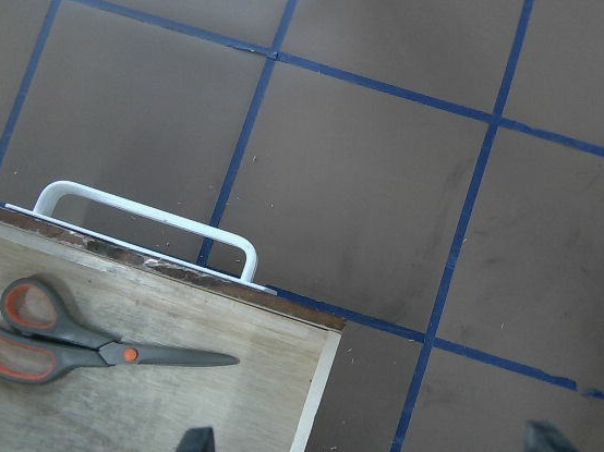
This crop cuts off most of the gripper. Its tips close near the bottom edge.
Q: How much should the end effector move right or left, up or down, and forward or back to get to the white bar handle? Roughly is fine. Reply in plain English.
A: 21 centimeters to the left, 8 centimeters up and 22 centimeters forward from the fingertips.
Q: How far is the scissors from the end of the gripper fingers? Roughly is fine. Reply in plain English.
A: It's 31 centimeters.
